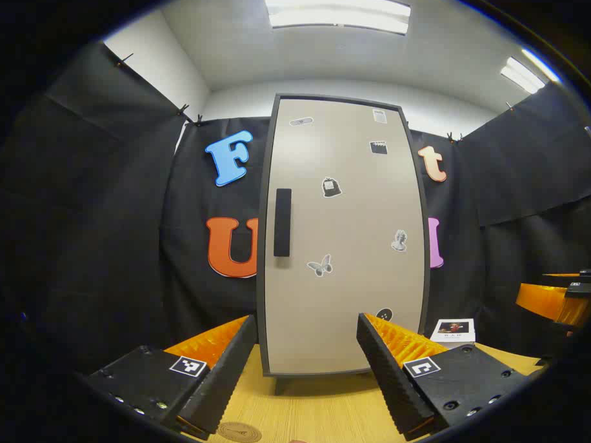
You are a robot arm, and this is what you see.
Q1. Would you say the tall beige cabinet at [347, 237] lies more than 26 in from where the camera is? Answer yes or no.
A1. no

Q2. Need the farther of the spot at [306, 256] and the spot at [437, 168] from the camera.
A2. the spot at [437, 168]

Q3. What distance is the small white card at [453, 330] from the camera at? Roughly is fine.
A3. ~17 in

